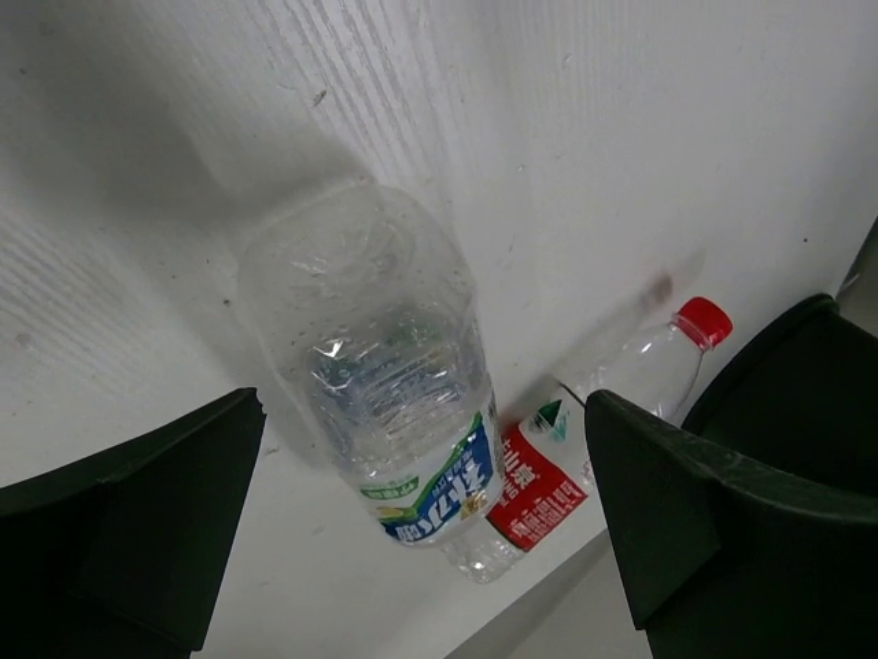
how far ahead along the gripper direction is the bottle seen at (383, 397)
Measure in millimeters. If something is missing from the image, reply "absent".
roughly 15 millimetres
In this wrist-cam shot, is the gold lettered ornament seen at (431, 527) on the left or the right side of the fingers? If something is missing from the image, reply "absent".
absent
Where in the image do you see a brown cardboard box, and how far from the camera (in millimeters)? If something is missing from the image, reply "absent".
absent
